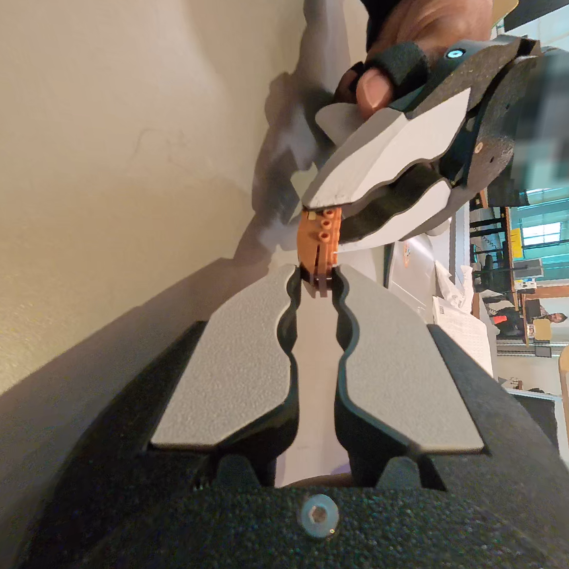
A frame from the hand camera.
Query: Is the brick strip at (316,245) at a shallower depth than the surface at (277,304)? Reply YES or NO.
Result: NO
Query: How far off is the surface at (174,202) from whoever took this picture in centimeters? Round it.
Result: 13 centimeters
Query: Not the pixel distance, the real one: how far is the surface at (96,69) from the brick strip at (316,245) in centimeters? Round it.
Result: 10 centimeters
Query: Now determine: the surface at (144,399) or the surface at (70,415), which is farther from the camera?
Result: the surface at (70,415)
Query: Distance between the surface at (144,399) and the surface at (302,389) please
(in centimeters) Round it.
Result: 12 centimeters
